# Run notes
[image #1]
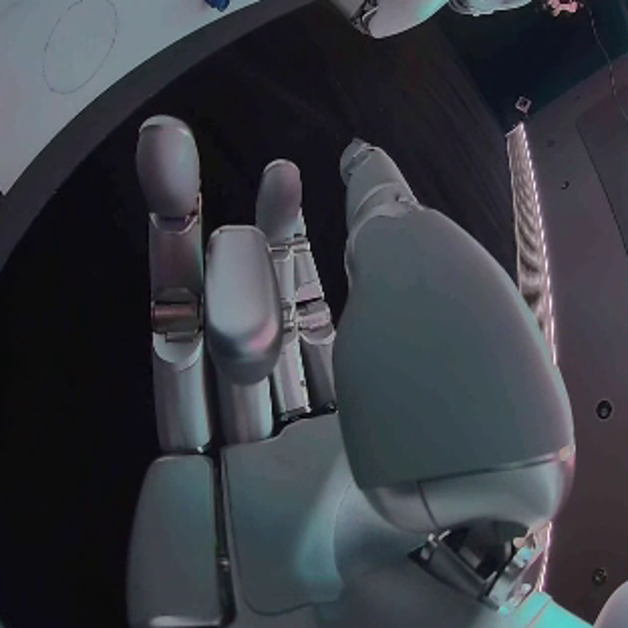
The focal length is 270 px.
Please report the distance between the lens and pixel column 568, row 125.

about 1.51m

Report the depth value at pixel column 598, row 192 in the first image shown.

about 1.19m

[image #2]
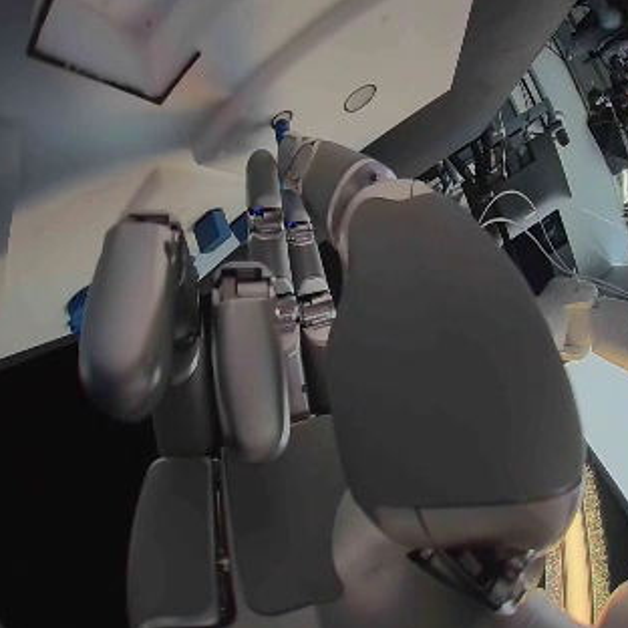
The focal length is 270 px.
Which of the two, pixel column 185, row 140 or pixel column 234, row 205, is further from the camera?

pixel column 234, row 205

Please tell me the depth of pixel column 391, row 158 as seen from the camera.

about 0.32m

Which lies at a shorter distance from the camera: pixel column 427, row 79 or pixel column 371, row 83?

pixel column 371, row 83

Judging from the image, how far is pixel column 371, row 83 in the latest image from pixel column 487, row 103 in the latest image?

about 0.33m

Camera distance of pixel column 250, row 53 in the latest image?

about 0.08m

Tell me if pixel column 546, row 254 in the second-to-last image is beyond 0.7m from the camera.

yes

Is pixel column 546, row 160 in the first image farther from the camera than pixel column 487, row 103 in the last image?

yes

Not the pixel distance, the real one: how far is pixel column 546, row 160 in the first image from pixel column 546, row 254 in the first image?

about 0.88m

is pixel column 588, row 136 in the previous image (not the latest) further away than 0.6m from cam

yes

